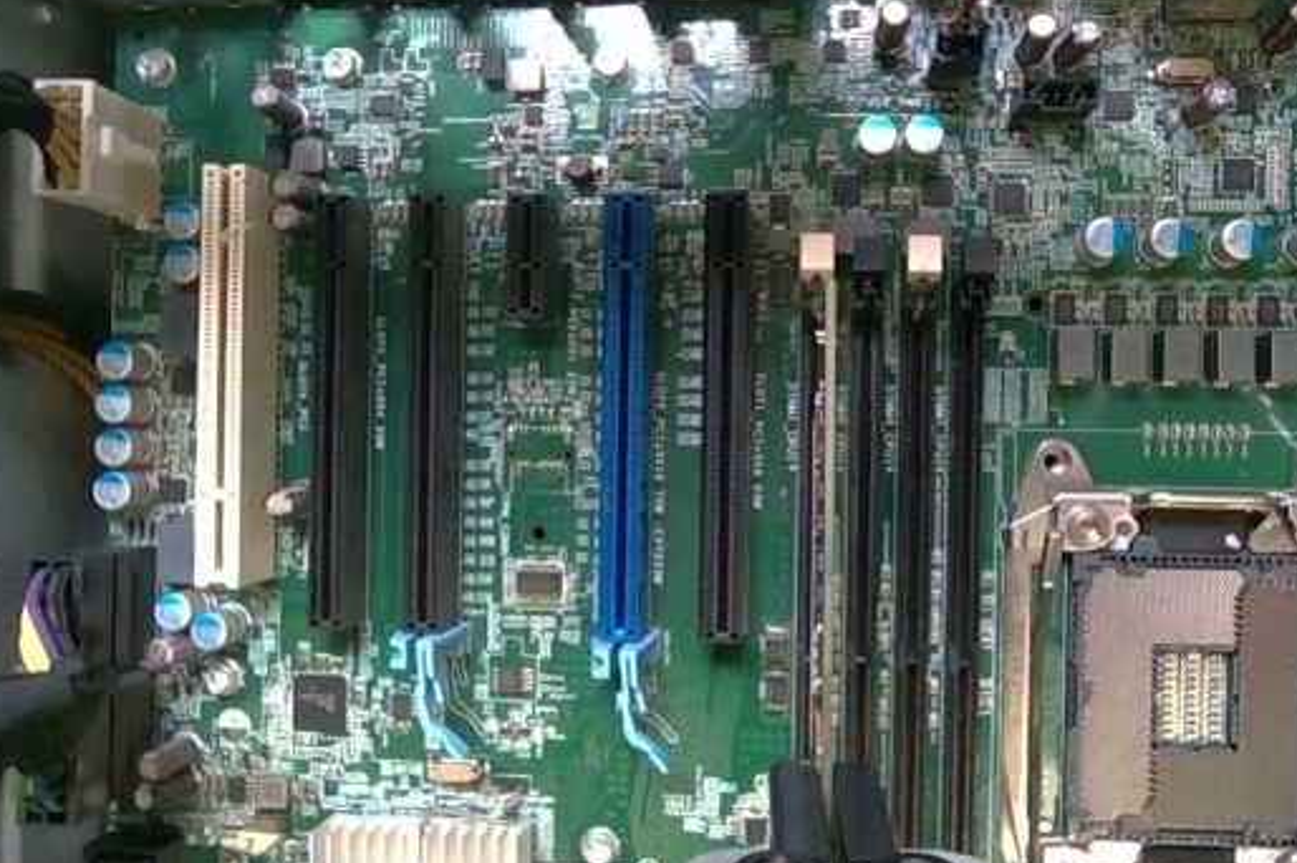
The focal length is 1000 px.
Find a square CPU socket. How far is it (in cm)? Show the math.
Location: (1194, 649)
Edges: (1196, 841), (1200, 556)
Size in pixels = sqrt((1200 - 1196)^2 + (841 - 556)^2) = 285 px
Physical size ≈ 5.8 cm
Depth = focal length * physical size / size in pixels = 1000 * 5.8 / 285 = 20.4 cm
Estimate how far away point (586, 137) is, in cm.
21.1
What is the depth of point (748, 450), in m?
0.207
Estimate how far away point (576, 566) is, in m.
0.210
